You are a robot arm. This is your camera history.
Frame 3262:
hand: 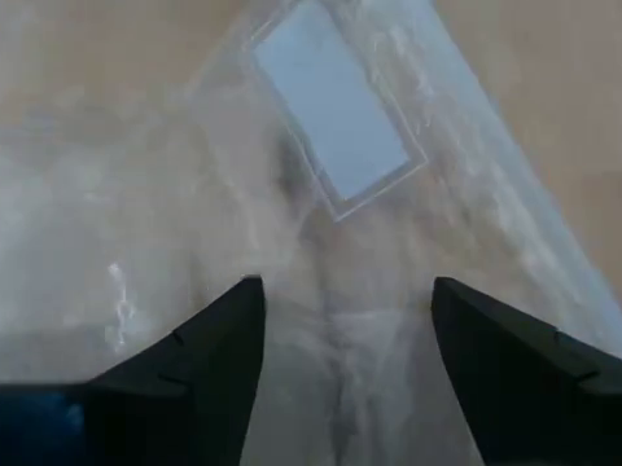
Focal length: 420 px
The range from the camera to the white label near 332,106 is 13 centimeters.
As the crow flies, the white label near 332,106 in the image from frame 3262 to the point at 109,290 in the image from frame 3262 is 8 centimeters.
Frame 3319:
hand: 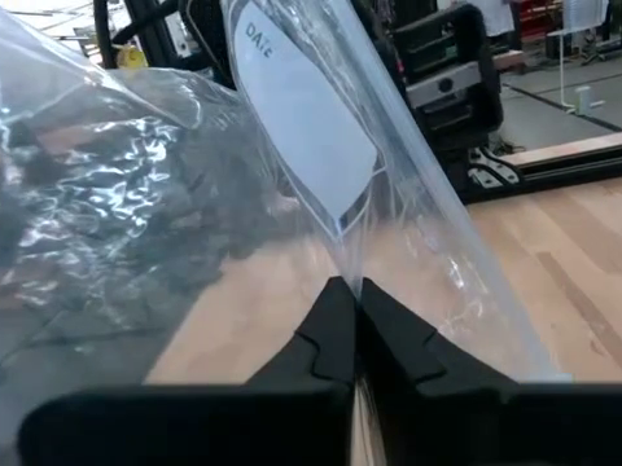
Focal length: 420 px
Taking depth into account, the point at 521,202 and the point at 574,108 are 331 centimeters apart.
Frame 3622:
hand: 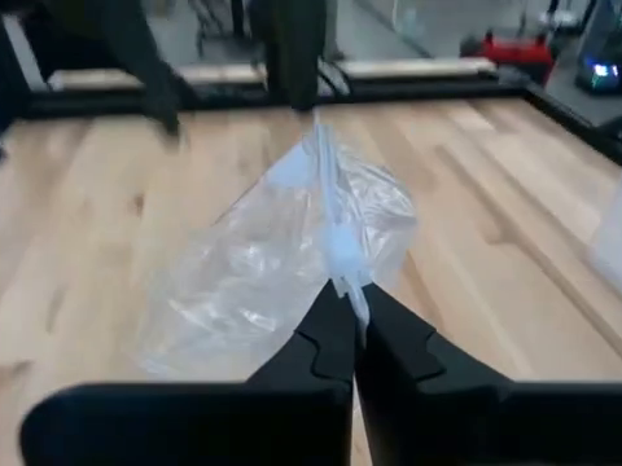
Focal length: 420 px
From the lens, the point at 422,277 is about 34 centimeters away.
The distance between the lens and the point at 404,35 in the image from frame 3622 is 339 centimeters.
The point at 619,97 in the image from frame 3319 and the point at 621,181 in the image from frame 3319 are 337 centimeters apart.
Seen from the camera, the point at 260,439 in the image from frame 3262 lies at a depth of 10 centimeters.
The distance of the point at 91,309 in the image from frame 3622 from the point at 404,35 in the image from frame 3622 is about 361 centimeters.
